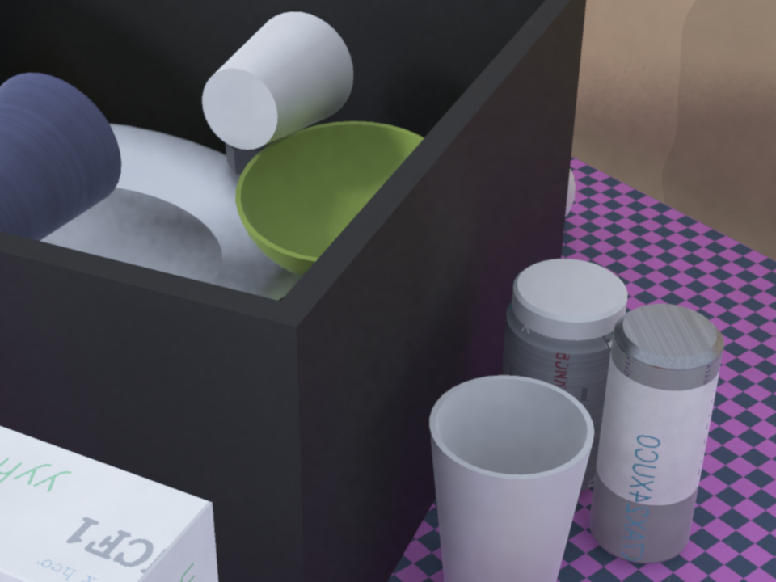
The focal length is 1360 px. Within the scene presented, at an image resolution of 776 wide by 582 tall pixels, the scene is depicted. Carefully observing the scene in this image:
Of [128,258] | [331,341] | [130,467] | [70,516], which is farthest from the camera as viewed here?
[128,258]

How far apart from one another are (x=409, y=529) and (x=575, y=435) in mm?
119

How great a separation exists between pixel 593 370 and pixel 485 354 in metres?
0.095

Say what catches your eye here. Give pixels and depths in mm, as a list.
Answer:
- cup (279, 82): 770 mm

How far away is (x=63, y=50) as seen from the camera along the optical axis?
0.983 m

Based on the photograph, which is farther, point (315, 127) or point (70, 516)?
point (315, 127)

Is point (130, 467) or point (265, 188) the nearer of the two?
point (130, 467)

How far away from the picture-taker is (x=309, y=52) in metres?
0.797

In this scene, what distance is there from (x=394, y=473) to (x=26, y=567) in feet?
0.903

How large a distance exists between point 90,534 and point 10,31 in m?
0.650

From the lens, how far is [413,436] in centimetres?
68.4

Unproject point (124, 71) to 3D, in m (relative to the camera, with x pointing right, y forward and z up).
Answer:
(-0.189, 0.971, 0.157)

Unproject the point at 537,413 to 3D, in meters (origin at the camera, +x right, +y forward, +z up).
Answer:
(0.073, 0.665, -0.060)

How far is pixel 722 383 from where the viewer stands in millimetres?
844

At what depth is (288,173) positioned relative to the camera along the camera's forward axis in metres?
0.808

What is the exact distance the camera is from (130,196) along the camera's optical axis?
2.761 ft

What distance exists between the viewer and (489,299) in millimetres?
765

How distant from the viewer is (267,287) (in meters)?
0.762
